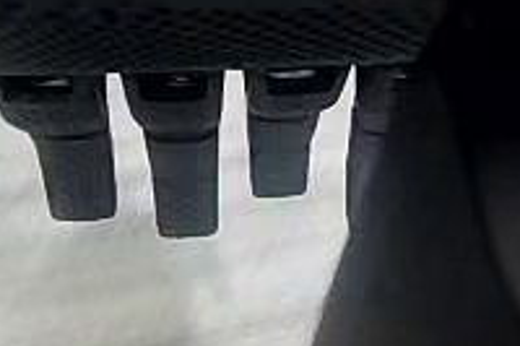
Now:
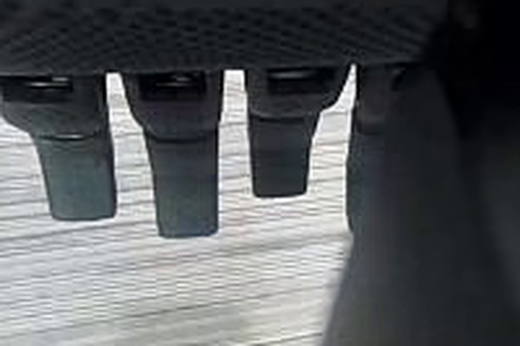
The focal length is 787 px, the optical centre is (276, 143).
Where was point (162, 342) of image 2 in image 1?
[32, 295]
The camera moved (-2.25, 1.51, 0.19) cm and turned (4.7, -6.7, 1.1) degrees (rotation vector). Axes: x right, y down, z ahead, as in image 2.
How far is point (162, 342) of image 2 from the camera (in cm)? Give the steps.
In image 1: (32, 295)
Lens distortion: small
With the camera's turn undone = (32, 295) rotated by (-4.7, 6.7, -1.1) degrees = (130, 362)
Shift in x = 130 - 162 = -32 px
Pixels from centre = 130 - 276 = -146 px
Depth = (focal length * move right - pixels from centre * move ahead) / shift = (787 * (-2.25) - (-146) * 0.19) / (-32) = (-1770.75 - (-27.74)) / (-32) = -1743.01 / (-32) = 54.5 cm
